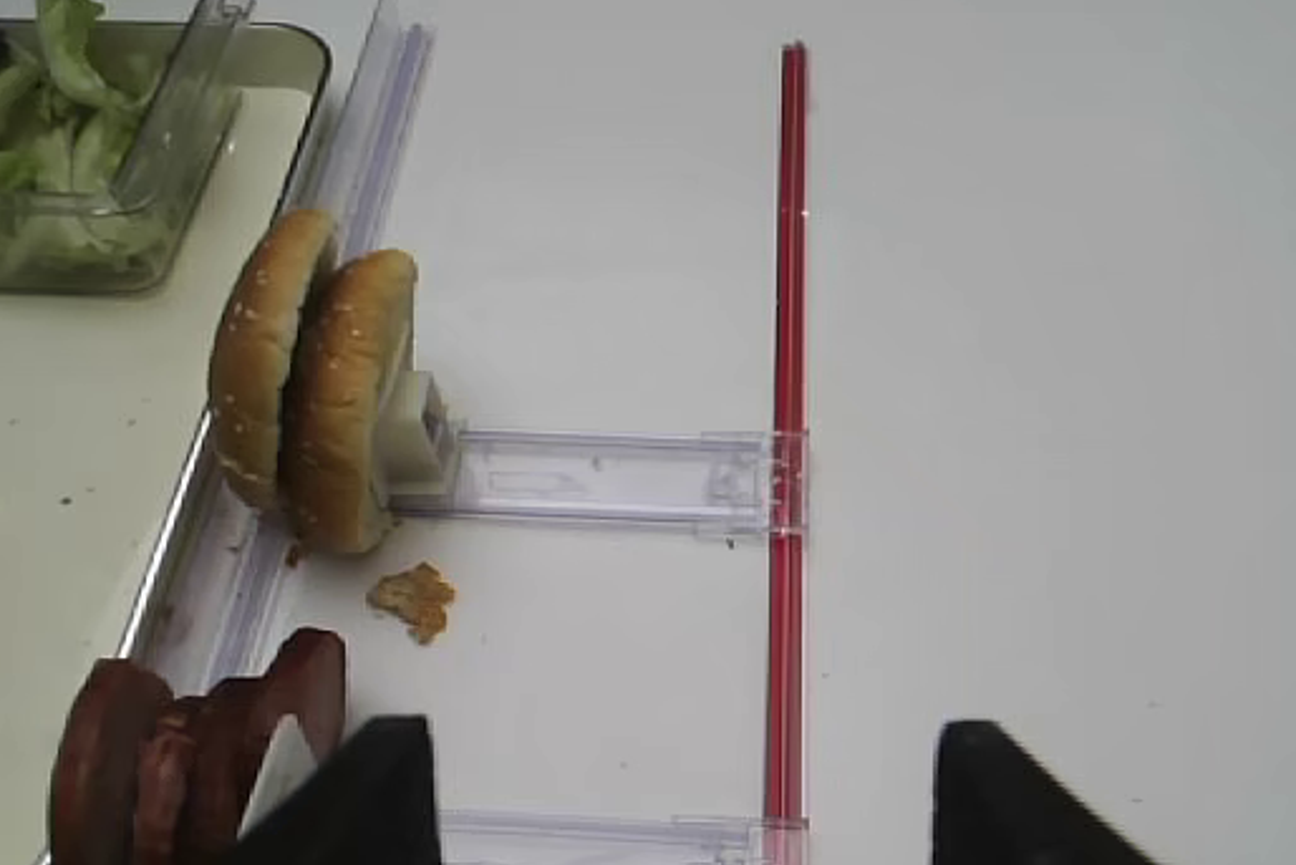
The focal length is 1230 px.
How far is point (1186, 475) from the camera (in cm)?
40.0
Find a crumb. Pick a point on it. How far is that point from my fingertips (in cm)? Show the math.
Where the fingertips would meet: pixel (685, 814), depth ≈ 11.9 cm
Crumb: pixel (414, 593), depth ≈ 37.8 cm
Forward = object depth - fingertip depth = 37.8 - 11.9 = 25.9 cm
Right of the fingertips ≈ -8.4 cm
Down from the fingertips ≈ 0.4 cm
Distance = √(forward² + right² + down²) = √(25.9² + (-8.4)² + 0.4²) = 27.2 cm
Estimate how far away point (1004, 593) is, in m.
0.376
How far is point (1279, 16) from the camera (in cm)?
53.6
